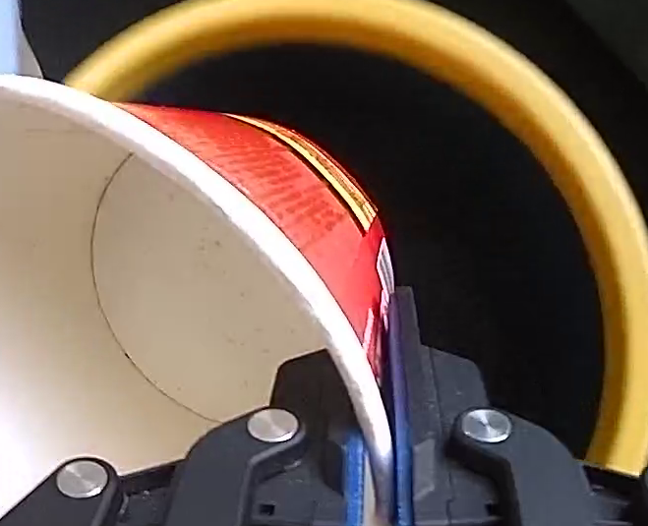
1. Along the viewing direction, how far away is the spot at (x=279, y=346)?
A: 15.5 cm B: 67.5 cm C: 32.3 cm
A
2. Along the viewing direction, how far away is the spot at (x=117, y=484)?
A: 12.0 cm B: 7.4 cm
B
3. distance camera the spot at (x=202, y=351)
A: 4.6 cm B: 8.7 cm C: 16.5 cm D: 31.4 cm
C
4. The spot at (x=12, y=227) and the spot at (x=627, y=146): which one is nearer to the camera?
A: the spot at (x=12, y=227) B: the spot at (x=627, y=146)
A
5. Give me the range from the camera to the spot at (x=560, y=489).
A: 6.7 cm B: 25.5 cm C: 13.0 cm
A
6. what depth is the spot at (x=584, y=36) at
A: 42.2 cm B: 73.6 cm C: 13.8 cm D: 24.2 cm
B
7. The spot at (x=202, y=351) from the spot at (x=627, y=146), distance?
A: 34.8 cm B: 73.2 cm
B
